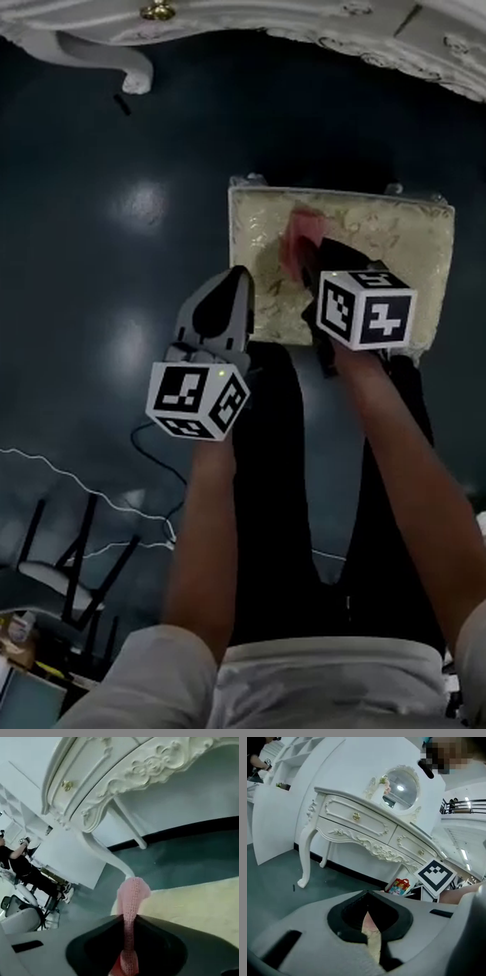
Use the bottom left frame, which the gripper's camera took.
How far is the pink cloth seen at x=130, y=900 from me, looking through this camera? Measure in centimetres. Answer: The distance between the lens and the pink cloth seen at x=130, y=900 is 9.8 centimetres.
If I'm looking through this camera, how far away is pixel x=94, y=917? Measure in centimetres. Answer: Measured from the camera, pixel x=94, y=917 is 84.0 centimetres away.
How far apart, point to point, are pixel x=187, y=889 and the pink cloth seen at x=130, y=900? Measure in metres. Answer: Pixel x=187, y=889 and the pink cloth seen at x=130, y=900 are 0.081 metres apart.
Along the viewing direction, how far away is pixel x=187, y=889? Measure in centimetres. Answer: Seen from the camera, pixel x=187, y=889 lies at a depth of 10.5 centimetres.
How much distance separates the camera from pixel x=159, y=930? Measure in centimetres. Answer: Along the camera's viewing axis, pixel x=159, y=930 is 5.7 centimetres out.
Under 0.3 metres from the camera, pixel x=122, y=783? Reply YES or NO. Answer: YES.
